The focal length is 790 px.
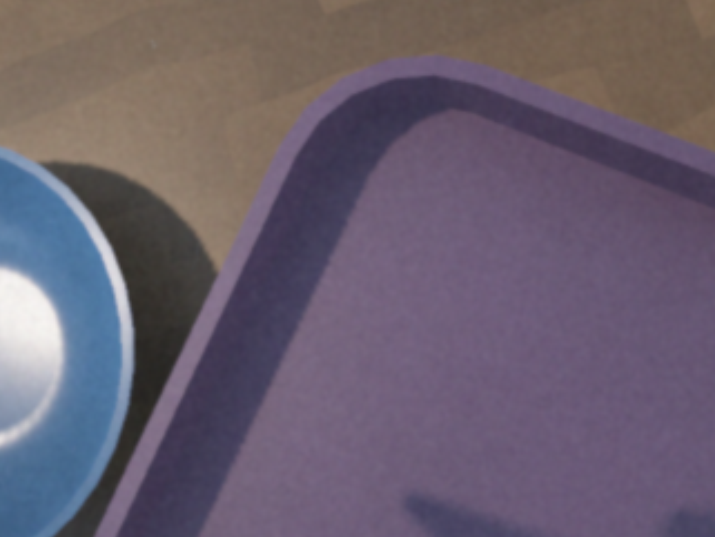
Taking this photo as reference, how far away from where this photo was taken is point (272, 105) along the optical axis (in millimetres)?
244

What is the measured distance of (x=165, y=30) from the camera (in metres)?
0.250

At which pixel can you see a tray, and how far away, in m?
(564,415), 0.225 m

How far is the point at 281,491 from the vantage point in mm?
232

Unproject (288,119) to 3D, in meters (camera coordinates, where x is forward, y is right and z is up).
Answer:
(0.243, -0.022, 0.046)

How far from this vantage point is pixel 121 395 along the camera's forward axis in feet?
0.679

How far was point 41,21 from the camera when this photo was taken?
255 millimetres

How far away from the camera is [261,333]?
0.236 metres

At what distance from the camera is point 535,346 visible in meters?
0.227

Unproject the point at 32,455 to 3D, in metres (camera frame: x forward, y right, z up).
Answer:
(0.238, -0.101, -0.058)

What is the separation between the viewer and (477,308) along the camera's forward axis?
23.0 cm
